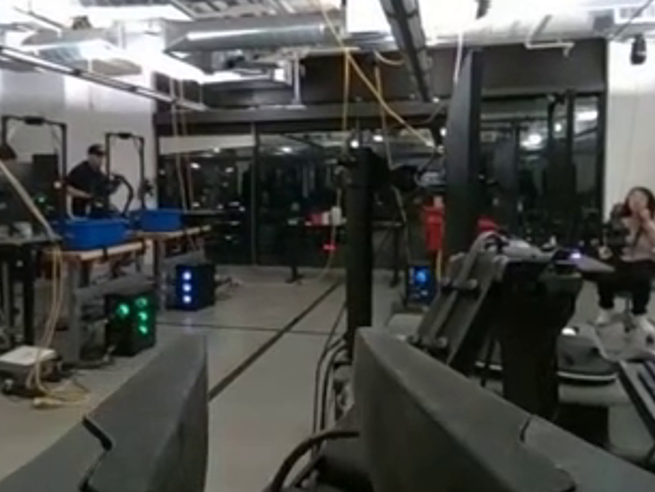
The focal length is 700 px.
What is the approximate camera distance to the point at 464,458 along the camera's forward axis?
7.3cm

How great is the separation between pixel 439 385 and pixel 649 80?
21.127 ft

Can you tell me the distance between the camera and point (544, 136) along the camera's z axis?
19.100ft

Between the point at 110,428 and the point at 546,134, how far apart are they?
6074mm

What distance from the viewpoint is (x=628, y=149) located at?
5892 mm

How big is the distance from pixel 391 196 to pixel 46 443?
104.95 inches

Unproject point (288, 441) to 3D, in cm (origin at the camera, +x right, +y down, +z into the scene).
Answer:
(-20.7, 98.0, 352.1)

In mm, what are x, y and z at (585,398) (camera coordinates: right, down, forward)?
(386, 233, 1146)

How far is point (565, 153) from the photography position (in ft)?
19.103

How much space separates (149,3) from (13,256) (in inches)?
79.59

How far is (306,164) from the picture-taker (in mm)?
6120

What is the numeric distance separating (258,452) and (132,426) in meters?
3.473

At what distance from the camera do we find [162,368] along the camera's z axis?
87 mm

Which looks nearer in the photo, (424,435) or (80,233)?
(424,435)

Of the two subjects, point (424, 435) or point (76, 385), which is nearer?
point (424, 435)

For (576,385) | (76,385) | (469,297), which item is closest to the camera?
(469,297)

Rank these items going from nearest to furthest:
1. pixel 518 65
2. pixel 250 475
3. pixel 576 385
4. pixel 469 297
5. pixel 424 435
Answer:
pixel 424 435
pixel 469 297
pixel 576 385
pixel 250 475
pixel 518 65

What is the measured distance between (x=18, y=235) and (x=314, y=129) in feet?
9.174

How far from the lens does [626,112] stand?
5898 millimetres

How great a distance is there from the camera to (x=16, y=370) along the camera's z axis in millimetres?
4067

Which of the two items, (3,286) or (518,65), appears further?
(518,65)

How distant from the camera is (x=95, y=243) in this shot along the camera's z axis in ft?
15.940

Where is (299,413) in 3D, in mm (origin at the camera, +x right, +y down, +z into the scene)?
(-170, 927, 3898)
